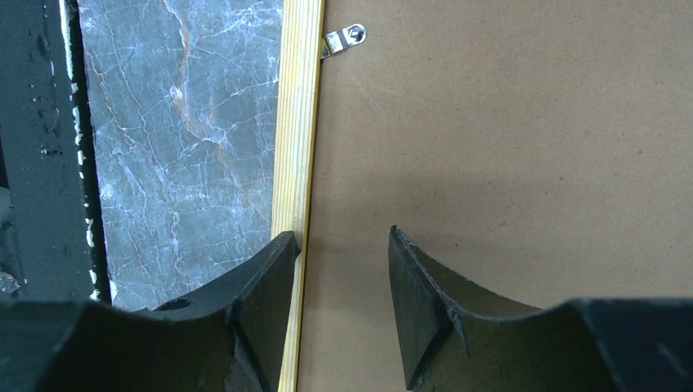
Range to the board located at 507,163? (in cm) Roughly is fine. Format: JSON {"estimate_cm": 15}
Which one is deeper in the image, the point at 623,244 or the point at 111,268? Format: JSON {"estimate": "point at 111,268"}
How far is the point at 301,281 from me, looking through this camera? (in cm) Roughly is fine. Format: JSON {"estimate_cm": 17}
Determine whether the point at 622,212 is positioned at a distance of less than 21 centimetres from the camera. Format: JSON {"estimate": true}
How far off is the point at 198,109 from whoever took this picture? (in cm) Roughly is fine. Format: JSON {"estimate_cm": 16}
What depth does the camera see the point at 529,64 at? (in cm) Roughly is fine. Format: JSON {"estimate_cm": 14}
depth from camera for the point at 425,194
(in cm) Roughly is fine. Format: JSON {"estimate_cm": 16}
